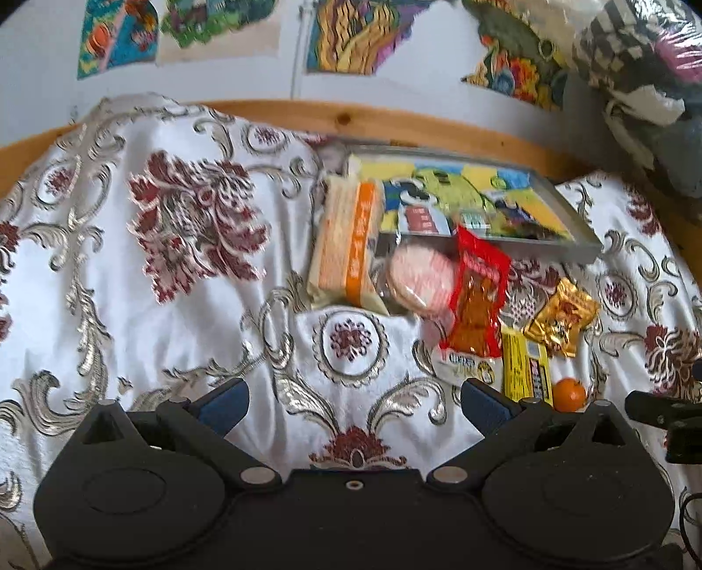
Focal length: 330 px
(1) is the camera less than 10 centimeters away from the surface at x=162, y=103
Solution: no
(2) Tell me how far into the scene the patterned bedspread located at x=132, y=307 sits, measured from the camera.
Solution: ~22.5 centimeters
(3) In three-dimensional space, how far apart are the surface at x=381, y=306 and the patterned bedspread located at x=132, y=307?
Solution: ~22.1 centimeters
(4) Please report the distance between the lens and the surface at x=341, y=204.
Solution: ~28.8 centimeters
